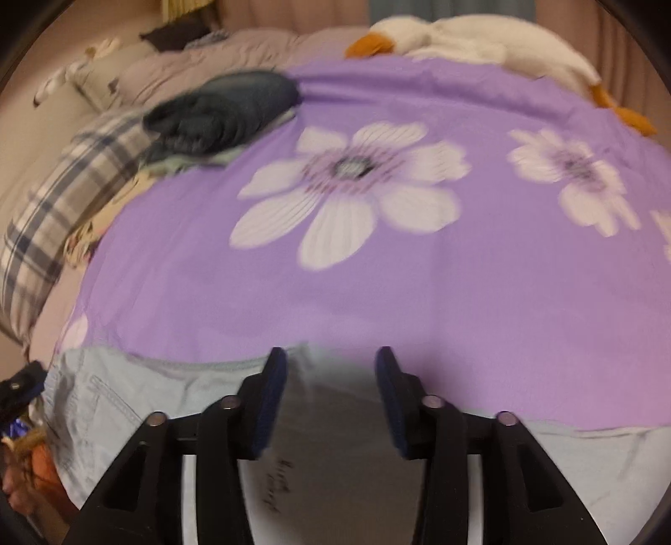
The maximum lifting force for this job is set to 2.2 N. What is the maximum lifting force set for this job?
2.2 N
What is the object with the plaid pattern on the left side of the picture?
A pillow
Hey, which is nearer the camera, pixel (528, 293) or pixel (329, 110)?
Pixel (528, 293)
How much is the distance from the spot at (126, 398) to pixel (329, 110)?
Approximately 45.0 centimetres
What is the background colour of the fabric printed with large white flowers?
The background of the fabric is purple.
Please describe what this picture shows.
A black two-fingered gripper is positioned over a light-coloured cloth item on a bed with floral bedding, with pillows, a dark folded cloth and a white plush toy farther back.
